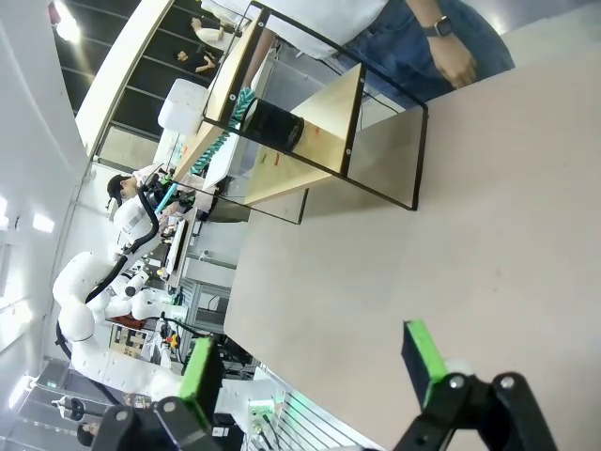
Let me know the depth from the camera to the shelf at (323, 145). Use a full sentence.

The distance from the camera to the shelf at (323, 145) comes out to 0.525 meters.

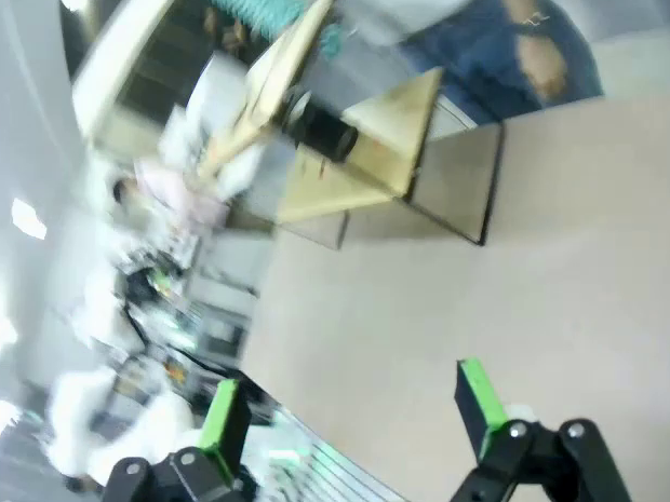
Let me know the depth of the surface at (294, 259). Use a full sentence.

The distance from the camera to the surface at (294, 259) comes out to 1.044 meters.

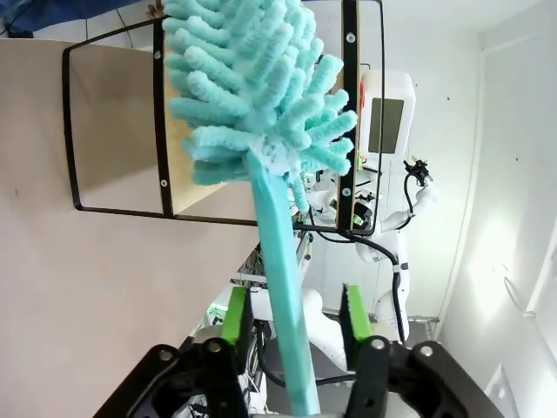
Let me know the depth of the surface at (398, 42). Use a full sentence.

The distance from the camera to the surface at (398, 42) comes out to 2.867 meters.

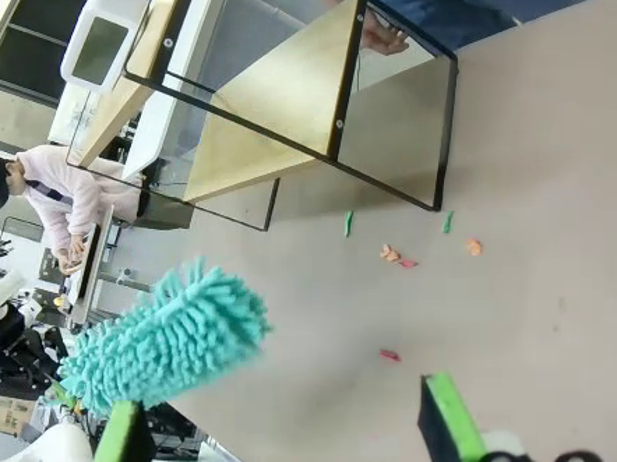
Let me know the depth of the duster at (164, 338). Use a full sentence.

The distance from the camera to the duster at (164, 338) comes out to 0.451 meters.

